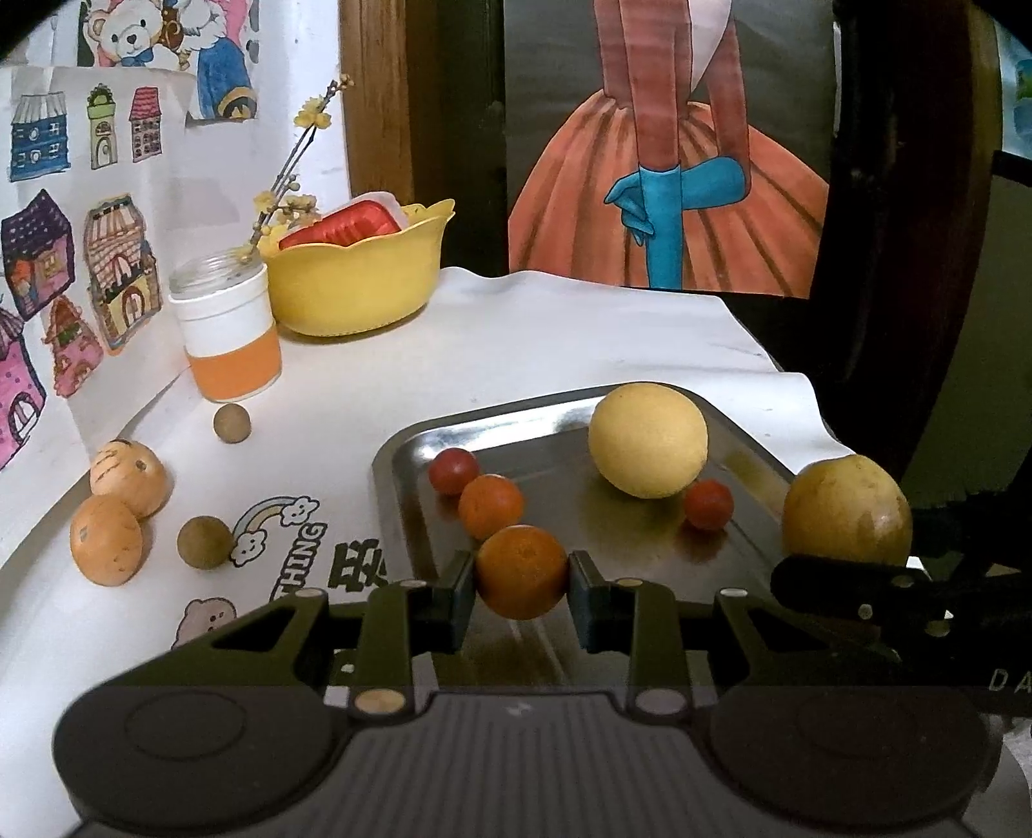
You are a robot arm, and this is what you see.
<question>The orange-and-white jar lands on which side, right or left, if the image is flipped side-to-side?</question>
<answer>right</answer>
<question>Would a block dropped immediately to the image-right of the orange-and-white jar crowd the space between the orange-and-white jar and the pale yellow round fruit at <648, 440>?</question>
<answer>yes</answer>
